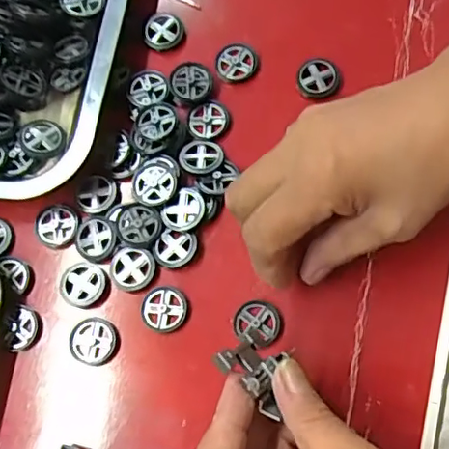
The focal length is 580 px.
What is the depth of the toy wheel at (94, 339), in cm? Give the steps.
Edges: (69, 342), (120, 342)
True size ≈ 3.0 cm
Apparent size = 120 - 69 = 51 px
Distance from the camera = focal length * true size / apparent size = 580 * 3.0 / 51 = 34.1 cm
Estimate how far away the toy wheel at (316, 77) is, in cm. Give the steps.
Edges: (296, 79), (342, 79)
True size ≈ 3.0 cm
Apparent size = 342 - 296 = 46 px
Distance from the camera = focal length * true size / apparent size = 580 * 3.0 / 46 = 37.8 cm
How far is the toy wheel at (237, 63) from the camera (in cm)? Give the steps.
Edges: (215, 63), (259, 63)
True size ≈ 2.9 cm
Apparent size = 259 - 215 = 44 px
Distance from the camera = focal length * true size / apparent size = 580 * 2.9 / 44 = 38.2 cm
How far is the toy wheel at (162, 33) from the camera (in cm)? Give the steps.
Edges: (143, 33), (185, 33)
True size ≈ 2.8 cm
Apparent size = 185 - 143 = 42 px
Distance from the camera = focal length * true size / apparent size = 580 * 2.8 / 42 = 38.7 cm
